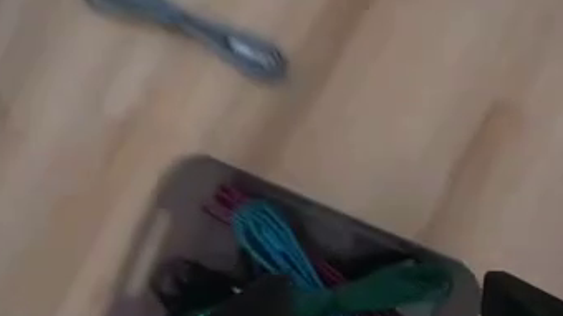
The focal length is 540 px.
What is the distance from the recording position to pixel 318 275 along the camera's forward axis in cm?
34.1

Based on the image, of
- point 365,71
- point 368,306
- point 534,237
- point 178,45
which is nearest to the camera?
point 368,306

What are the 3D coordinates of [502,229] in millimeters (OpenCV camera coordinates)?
(154, 49, 356)

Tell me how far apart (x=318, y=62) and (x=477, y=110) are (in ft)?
0.390

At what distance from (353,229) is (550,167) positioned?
0.474 feet

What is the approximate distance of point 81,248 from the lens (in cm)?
41.2

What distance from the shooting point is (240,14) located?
41.2 cm

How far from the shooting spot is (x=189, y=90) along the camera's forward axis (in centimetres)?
41.2

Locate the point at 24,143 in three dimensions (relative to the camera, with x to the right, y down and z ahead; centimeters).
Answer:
(-19.2, -1.0, 43.1)

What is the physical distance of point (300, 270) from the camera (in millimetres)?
337

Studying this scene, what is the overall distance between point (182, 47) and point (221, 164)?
0.093 m

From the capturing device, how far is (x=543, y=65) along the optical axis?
365mm

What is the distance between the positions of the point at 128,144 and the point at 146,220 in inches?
2.30

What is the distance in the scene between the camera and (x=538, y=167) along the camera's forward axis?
1.169ft

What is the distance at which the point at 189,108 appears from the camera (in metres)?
0.410

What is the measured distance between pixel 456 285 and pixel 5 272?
13.11 inches

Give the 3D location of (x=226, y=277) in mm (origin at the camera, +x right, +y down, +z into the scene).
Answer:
(-39, 86, 388)

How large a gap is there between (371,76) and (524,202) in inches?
5.50

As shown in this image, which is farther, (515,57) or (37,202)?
(37,202)

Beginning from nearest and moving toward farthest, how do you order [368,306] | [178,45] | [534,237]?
[368,306], [534,237], [178,45]

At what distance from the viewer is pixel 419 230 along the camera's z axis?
0.367m

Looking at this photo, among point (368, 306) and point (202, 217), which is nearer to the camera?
point (368, 306)

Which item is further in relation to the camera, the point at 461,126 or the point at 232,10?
the point at 232,10
